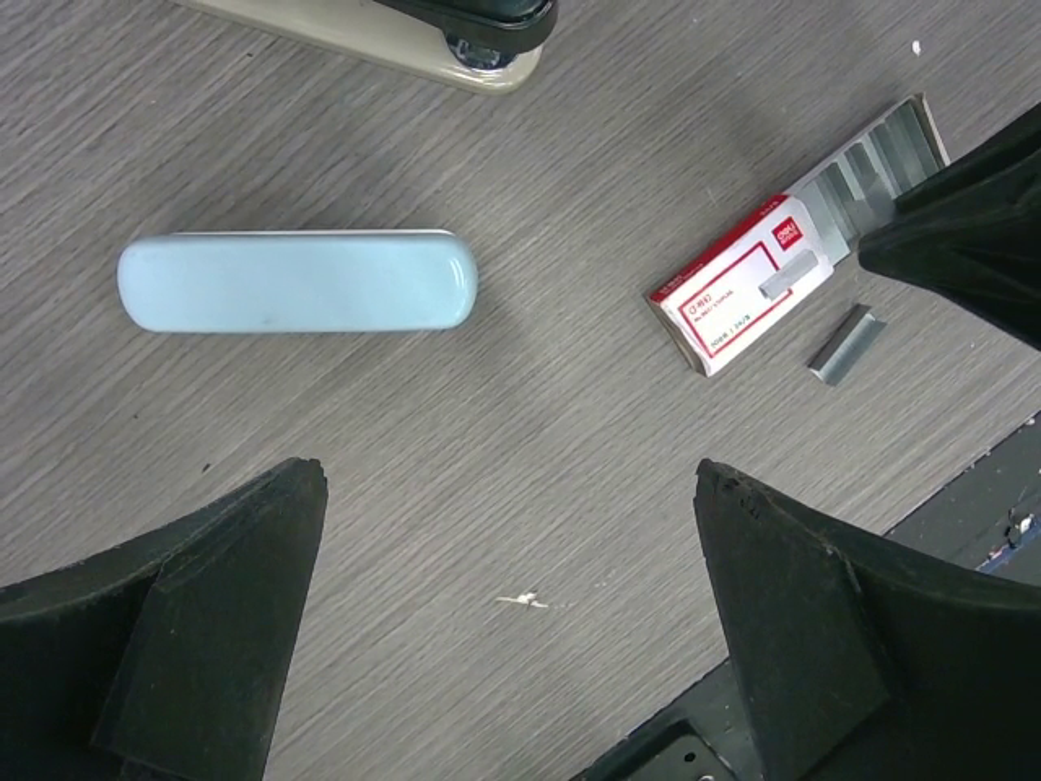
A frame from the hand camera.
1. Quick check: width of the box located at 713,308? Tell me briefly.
Maybe 4.1 cm.
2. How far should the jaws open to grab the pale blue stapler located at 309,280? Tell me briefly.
Roughly 2.9 cm.
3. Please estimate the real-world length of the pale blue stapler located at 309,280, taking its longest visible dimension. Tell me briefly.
Roughly 10.4 cm.
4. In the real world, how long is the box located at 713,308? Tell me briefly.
That's around 6.9 cm.
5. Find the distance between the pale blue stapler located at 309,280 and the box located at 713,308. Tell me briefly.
Estimated: 15.2 cm.
